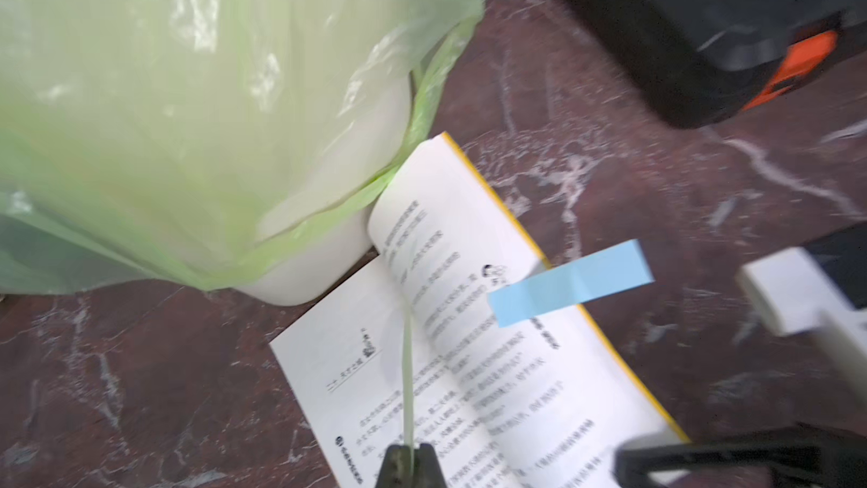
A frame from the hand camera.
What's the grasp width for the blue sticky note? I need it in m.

about 0.019 m

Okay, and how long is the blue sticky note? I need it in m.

about 0.075 m

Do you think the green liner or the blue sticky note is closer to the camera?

the green liner

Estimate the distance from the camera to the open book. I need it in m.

about 0.220 m

